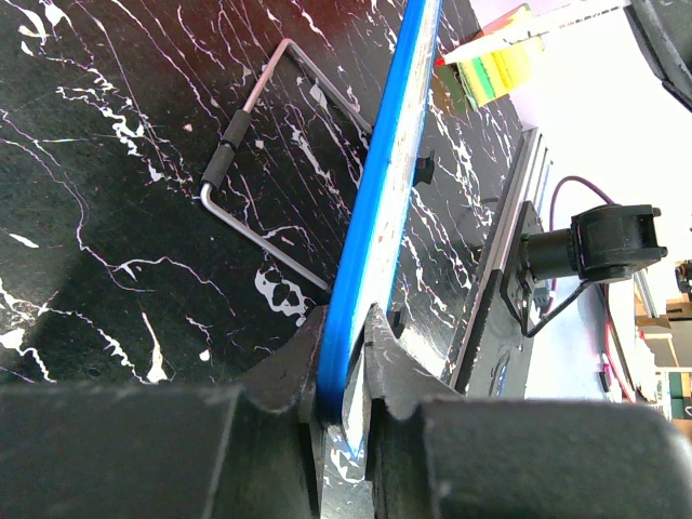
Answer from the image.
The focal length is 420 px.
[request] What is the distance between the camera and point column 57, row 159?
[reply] It's 0.184 m away.
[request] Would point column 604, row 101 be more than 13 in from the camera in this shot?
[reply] yes
